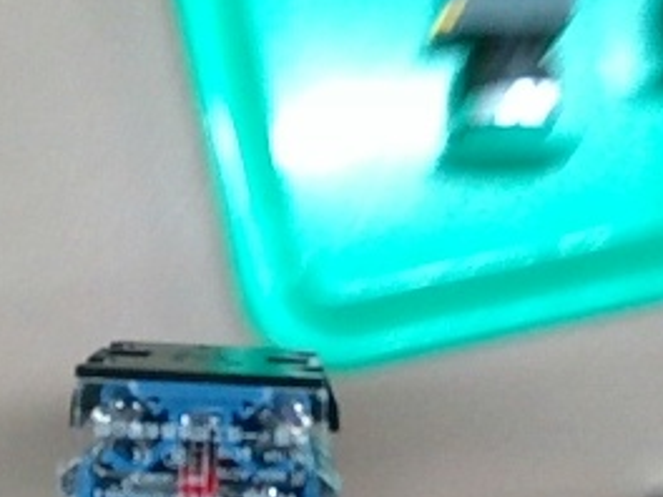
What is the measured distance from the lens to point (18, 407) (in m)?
0.307

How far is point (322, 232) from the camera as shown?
1.020 ft

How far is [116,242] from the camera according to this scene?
1.014ft

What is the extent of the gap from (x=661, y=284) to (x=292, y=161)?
11.8 centimetres

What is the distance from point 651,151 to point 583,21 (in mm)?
46

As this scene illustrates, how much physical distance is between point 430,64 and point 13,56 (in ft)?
0.432

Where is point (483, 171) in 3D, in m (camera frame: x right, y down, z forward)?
(0.048, -0.024, 0.314)

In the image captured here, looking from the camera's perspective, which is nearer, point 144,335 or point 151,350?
point 151,350

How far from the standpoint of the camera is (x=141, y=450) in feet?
0.426

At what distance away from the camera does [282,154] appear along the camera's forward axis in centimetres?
31.1

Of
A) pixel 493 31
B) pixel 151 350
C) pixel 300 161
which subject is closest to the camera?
pixel 151 350

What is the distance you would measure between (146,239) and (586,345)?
0.475 ft

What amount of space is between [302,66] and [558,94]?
3.11 inches

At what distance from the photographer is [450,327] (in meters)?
0.289

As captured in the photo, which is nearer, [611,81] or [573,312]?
[573,312]

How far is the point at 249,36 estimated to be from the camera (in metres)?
0.310

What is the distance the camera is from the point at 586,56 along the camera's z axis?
317 millimetres

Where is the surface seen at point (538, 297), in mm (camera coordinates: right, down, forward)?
(61, 15, 293)

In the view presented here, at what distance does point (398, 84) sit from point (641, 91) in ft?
0.252

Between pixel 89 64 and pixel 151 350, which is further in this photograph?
pixel 89 64

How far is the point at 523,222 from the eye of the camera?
12.38 inches

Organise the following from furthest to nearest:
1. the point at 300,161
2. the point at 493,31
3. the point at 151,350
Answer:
the point at 300,161 → the point at 493,31 → the point at 151,350

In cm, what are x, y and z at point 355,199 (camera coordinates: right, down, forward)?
(0.7, -1.5, 31.2)
